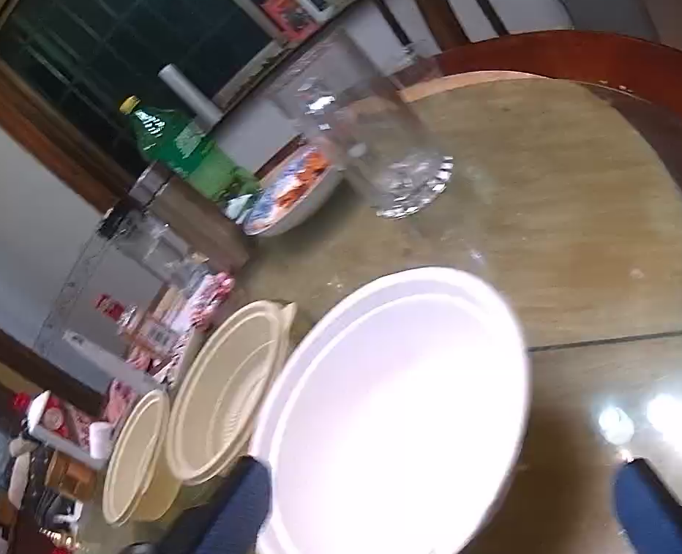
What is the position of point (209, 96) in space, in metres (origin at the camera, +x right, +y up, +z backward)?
(-0.539, 0.706, -1.621)

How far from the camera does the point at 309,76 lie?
280 millimetres

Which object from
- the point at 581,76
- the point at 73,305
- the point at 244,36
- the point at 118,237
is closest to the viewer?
the point at 581,76

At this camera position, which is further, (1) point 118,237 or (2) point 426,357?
(1) point 118,237

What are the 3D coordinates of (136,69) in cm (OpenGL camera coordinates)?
(-87.3, 85.1, -157.6)

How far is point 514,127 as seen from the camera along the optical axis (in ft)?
1.269

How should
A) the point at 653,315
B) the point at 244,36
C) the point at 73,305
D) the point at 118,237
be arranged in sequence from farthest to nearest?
the point at 73,305, the point at 244,36, the point at 118,237, the point at 653,315

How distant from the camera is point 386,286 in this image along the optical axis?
0.727 ft

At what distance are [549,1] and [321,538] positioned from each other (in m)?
1.860

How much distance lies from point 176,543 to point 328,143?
29.3 centimetres

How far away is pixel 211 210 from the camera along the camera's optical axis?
580 mm

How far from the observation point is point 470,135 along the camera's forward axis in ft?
1.414

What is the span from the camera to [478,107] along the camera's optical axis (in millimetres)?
461

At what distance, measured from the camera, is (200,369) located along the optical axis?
37.0cm

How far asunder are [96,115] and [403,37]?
126.7 centimetres

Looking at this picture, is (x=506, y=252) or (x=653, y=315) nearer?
(x=653, y=315)

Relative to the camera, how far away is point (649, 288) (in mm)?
198

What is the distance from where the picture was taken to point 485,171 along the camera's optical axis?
1.223 feet

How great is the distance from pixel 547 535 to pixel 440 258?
223 millimetres

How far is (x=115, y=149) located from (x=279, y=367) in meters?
1.825

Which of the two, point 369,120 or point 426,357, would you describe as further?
point 369,120

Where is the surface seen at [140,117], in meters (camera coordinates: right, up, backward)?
(-0.366, 0.286, -0.714)

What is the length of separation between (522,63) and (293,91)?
0.320 m
